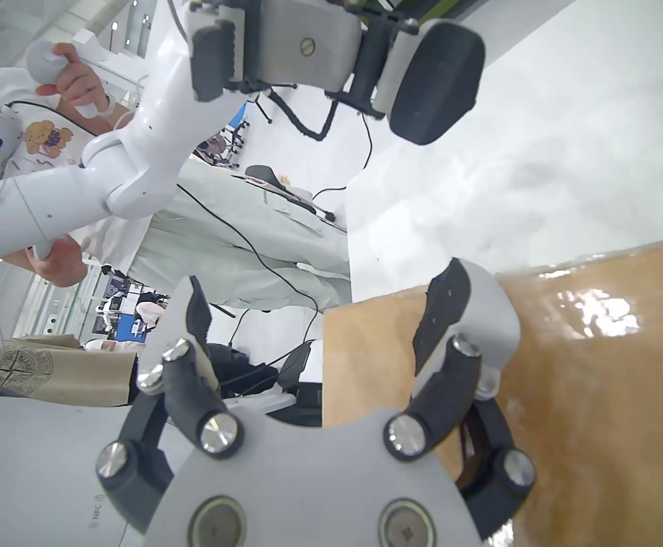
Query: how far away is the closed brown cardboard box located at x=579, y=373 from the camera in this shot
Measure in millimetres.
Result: approx. 84mm
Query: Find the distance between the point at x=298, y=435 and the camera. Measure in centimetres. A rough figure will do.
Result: approx. 6cm
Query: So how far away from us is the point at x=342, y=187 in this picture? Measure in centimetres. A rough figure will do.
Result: approx. 150cm
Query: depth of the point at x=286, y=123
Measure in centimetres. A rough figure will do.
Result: approx. 241cm
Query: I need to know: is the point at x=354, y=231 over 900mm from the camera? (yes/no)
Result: no
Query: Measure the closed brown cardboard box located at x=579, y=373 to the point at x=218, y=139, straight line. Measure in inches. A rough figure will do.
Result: approx. 150in
